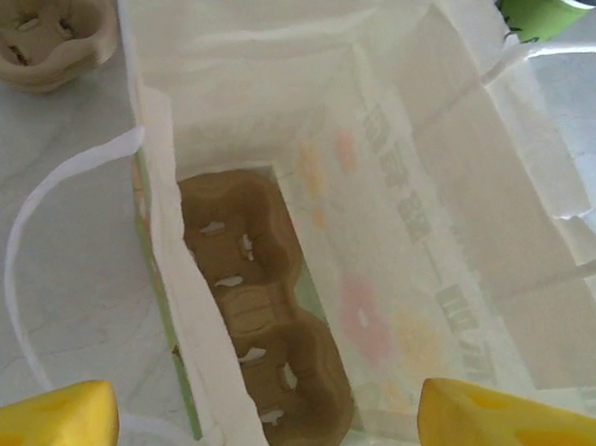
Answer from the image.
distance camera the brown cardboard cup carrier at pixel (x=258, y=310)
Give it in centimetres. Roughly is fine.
35 cm
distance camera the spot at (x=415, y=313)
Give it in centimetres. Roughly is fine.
25 cm
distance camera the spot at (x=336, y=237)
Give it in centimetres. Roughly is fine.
31 cm
